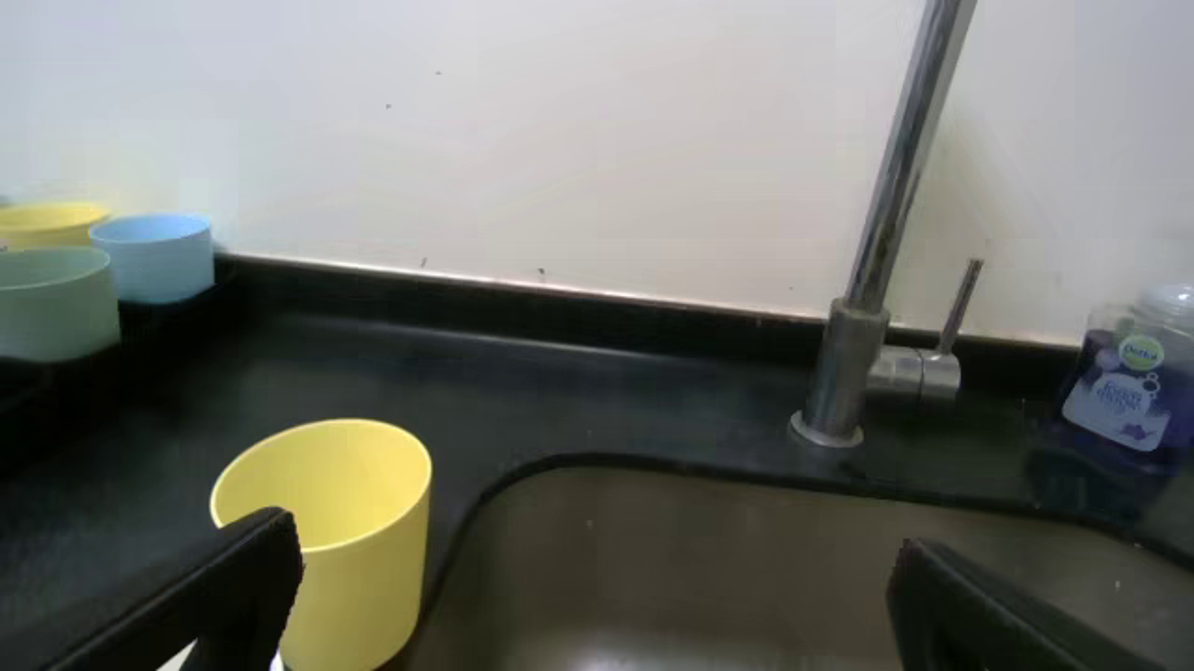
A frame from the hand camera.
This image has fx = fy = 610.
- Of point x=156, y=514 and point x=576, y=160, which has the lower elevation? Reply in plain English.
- The one that's lower is point x=156, y=514.
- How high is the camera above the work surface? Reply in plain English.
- The lens's height over the work surface is 24.1 cm.
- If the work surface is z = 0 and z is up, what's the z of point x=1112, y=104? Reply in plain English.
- Relative to the work surface, the height of point x=1112, y=104 is 21.9 cm.
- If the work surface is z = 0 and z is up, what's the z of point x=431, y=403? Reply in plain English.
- Measured up from the work surface, point x=431, y=403 is at 0.0 cm.
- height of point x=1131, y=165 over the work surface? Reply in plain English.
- Point x=1131, y=165 is 18.0 cm above the work surface.
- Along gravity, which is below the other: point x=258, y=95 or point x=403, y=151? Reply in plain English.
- Of point x=258, y=95 and point x=403, y=151, point x=403, y=151 is lower.
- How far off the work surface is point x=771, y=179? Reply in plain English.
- Measured up from the work surface, point x=771, y=179 is at 14.8 cm.
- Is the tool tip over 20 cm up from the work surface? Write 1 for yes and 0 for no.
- 0
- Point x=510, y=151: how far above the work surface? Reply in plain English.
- Measured up from the work surface, point x=510, y=151 is at 15.1 cm.
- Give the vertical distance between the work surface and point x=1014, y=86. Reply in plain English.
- Measured up from the work surface, point x=1014, y=86 is at 22.6 cm.
